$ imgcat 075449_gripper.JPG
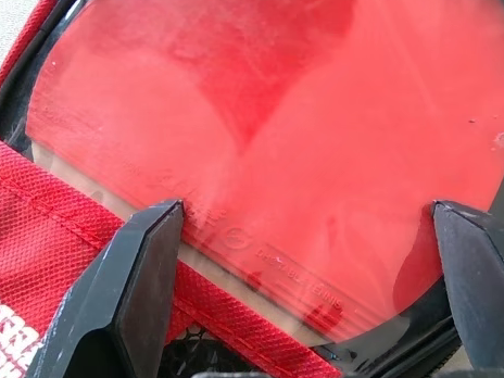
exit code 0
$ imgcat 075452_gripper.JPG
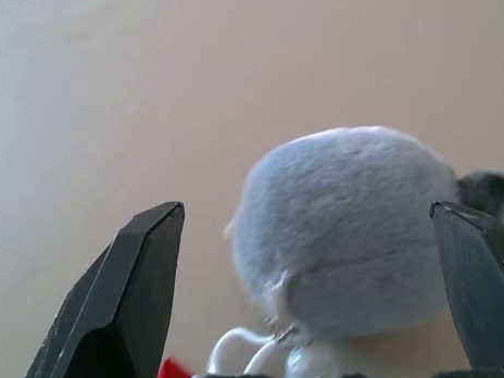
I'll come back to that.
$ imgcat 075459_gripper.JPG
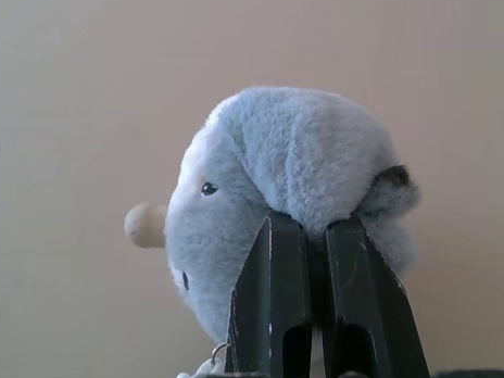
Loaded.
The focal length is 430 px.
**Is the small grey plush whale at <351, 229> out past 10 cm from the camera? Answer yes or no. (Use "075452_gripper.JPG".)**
yes

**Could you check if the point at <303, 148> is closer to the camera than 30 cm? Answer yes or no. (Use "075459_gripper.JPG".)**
yes

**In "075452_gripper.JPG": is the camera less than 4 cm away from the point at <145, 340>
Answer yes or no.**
no

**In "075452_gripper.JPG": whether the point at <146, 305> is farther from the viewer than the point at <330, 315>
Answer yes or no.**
no

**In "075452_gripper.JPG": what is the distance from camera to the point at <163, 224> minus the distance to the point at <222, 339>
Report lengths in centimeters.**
My estimate is -8.6 cm.

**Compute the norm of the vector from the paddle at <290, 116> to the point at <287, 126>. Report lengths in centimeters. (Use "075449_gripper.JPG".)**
Estimated: 0.4 cm.

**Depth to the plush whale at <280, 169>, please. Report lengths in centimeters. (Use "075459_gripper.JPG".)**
Somewhere near 11.0 cm.

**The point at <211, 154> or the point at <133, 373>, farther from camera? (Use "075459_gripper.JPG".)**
Farther: the point at <133, 373>

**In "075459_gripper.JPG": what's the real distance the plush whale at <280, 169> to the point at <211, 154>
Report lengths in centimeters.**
Straight line: 2.2 cm.

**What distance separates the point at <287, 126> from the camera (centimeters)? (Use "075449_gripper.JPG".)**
Looks like 13.5 cm.

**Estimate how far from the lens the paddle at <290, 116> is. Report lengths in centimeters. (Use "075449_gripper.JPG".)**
Estimated at 13.6 cm.

